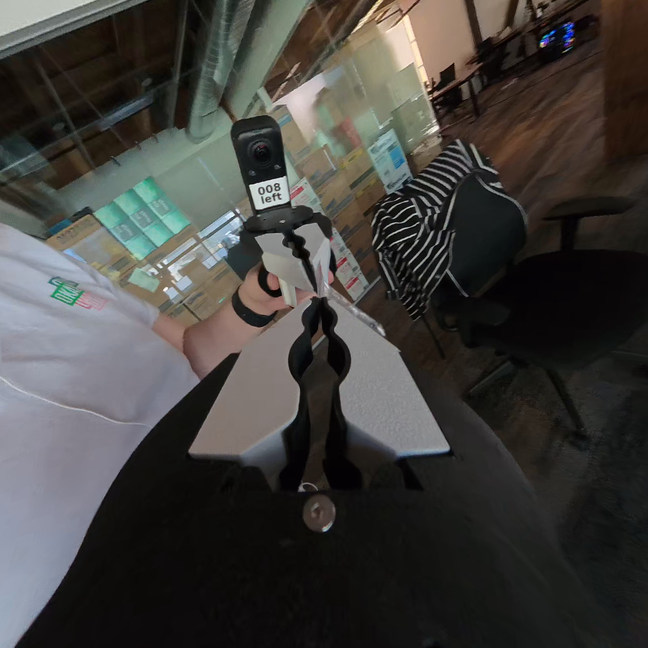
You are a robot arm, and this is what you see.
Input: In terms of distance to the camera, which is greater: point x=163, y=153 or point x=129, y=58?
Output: point x=163, y=153
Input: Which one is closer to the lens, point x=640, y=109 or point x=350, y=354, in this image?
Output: point x=350, y=354
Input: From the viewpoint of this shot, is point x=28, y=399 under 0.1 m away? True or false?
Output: false
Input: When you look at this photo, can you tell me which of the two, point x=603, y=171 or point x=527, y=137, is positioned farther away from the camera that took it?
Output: point x=527, y=137
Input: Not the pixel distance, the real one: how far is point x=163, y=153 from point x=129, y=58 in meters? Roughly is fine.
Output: 1.4 m
